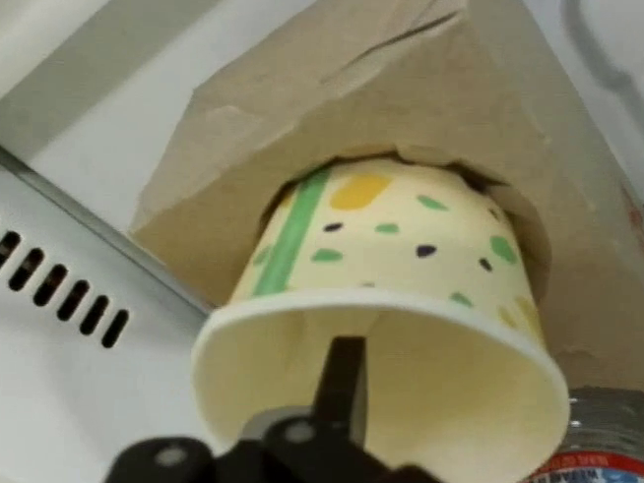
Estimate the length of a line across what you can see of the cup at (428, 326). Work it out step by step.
Physical size ≈ 6.9 cm
Edges: (236, 286), (545, 351)
Apparent size = √((545 − 236)² + (351 − 286)²) = 316 px
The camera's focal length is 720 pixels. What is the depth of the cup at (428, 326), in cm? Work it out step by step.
Distance = focal length × physical size / apparent size = 720 × 6.9 / 316 = 15.7 cm
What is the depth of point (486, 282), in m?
0.158
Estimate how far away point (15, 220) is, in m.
0.288
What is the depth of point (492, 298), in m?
0.155
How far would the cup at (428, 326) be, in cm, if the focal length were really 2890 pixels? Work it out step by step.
Distance = focal length × physical size / apparent size = 2890 × 6.9 / 316 = 63.1 cm
